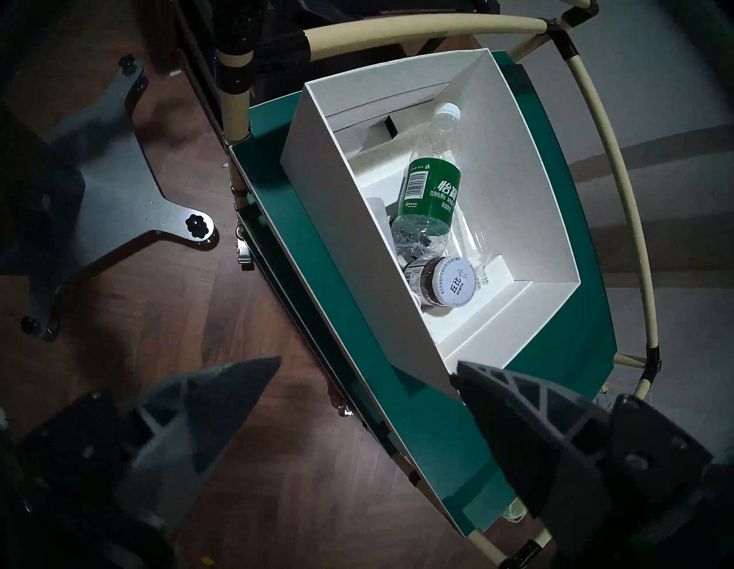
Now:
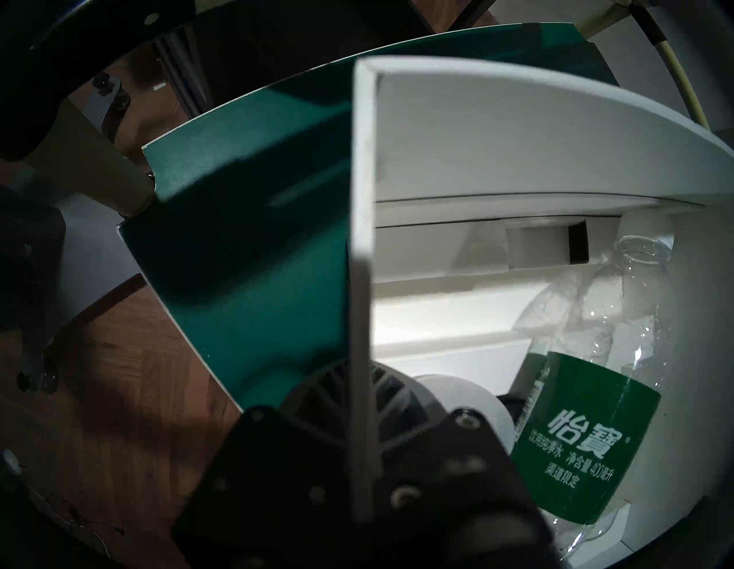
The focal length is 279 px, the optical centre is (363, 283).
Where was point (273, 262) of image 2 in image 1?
hidden
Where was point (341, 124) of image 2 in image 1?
hidden
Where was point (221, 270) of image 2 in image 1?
[282, 173]
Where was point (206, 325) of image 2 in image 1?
[273, 199]
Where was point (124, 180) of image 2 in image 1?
[246, 121]
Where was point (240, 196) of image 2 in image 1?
hidden
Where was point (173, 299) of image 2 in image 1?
[257, 184]
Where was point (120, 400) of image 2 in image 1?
[120, 347]
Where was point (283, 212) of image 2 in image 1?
hidden
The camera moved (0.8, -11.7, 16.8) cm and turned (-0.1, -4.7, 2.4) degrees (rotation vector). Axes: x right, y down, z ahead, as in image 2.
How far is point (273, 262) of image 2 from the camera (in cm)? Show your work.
In image 1: hidden, so can't triangulate
Depth by eye ≈ 16.2 cm
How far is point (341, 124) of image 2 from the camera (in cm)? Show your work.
In image 1: hidden, so can't triangulate
Depth by eye ≈ 17.3 cm
